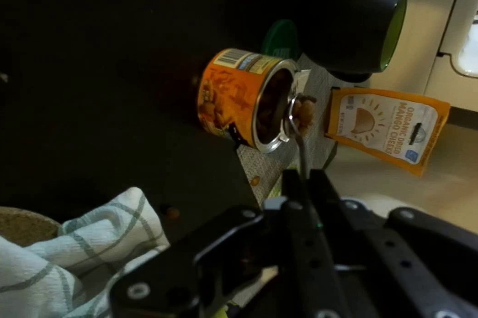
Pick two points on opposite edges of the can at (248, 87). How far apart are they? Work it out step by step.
Physical size: about 7.9 cm
Edge pixels: (238, 142), (255, 53)
Size in the image = sqrt((255 - 238)^2 + (142 - 53)^2) = 91 px
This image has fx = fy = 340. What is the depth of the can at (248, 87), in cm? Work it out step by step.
Distance = focal length * physical size / size in the image = 340 * 7.9 / 91 = 29.5 cm
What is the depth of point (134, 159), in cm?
25.9
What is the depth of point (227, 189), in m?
0.399
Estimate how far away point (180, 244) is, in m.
0.102
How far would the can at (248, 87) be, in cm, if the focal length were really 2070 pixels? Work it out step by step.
Distance = focal length * physical size / size in the image = 2070 * 7.9 / 91 = 179.7 cm
